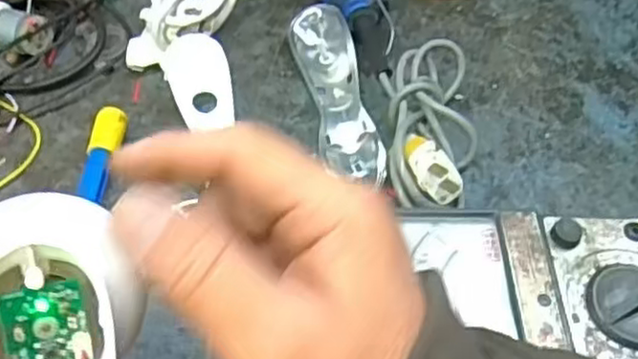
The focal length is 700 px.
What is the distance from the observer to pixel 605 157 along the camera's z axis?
0.467 metres

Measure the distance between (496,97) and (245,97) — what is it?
0.179 meters

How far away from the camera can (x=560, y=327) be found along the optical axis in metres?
0.339

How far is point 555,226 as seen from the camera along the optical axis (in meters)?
0.379

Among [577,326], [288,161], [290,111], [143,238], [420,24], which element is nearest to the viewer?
[143,238]

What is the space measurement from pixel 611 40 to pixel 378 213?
393mm

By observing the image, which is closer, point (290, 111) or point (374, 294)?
point (374, 294)

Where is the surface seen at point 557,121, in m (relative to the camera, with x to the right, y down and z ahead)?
(0.165, -0.040, 0.487)

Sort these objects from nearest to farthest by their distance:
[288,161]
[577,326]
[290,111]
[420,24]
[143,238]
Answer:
1. [143,238]
2. [288,161]
3. [577,326]
4. [290,111]
5. [420,24]

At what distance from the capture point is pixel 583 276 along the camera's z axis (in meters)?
0.367

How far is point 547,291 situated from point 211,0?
0.305 m

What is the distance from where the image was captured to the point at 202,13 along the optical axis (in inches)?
19.63

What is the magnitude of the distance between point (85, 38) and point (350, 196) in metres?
0.382

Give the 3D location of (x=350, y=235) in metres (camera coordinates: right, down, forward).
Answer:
(0.010, 0.017, 0.217)

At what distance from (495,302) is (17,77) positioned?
1.207ft

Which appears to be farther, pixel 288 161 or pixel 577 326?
pixel 577 326

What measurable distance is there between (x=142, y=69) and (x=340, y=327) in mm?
362

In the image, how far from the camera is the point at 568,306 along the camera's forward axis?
356mm

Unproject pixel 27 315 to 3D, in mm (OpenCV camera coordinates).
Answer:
(-102, 47, 246)

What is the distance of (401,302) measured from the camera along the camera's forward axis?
215mm

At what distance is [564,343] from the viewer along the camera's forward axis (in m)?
0.337

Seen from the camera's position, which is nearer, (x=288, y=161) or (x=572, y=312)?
(x=288, y=161)

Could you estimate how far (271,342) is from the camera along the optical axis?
0.632ft
